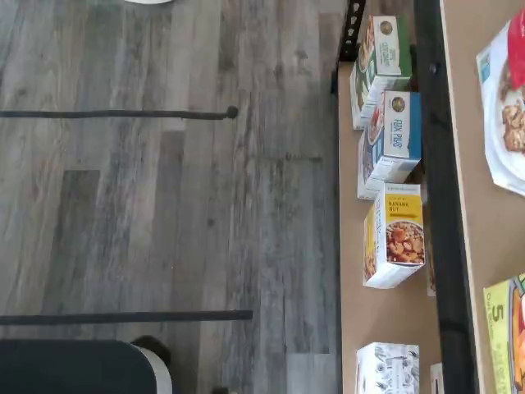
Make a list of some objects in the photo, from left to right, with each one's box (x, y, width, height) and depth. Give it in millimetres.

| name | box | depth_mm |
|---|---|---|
| black metal shelf | [331, 0, 148, 394] | 320 |
| green and white cereal box | [349, 16, 63, 114] | 860 |
| white patterned box | [355, 342, 64, 52] | 717 |
| blue and white cereal box | [358, 91, 64, 109] | 818 |
| yellow food box | [363, 183, 62, 106] | 760 |
| white and red food bag | [477, 9, 48, 187] | 297 |
| yellow food box | [483, 274, 42, 120] | 261 |

